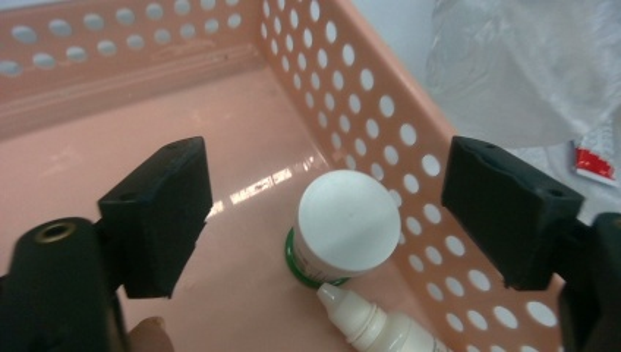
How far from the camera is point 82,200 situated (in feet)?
0.52

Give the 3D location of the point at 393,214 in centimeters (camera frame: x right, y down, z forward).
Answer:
(3.2, 1.5, 12.2)

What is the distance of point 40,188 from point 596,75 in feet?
1.29

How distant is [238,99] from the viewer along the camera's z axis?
20.0 cm

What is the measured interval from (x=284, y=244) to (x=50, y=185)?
0.12 m

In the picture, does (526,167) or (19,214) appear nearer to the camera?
(526,167)

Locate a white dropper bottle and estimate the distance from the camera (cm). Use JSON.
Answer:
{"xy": [377, 324], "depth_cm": 13.1}

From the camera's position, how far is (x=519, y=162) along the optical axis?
3.29 inches

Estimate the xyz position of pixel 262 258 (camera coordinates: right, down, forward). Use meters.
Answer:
(-0.024, 0.042, 0.160)

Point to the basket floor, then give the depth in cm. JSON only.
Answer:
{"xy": [182, 123], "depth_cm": 18.5}

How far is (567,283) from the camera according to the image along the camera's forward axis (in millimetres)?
66

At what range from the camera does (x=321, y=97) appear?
17.1 centimetres

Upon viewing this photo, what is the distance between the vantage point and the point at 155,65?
0.19 meters

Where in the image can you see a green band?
(295, 272)

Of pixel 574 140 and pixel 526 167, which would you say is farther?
pixel 574 140

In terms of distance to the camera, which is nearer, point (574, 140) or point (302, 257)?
point (302, 257)

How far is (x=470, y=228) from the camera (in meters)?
0.09

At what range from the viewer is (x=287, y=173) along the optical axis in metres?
0.18

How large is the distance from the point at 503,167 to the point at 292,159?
12.4 cm

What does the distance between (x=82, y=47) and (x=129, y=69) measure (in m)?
0.03
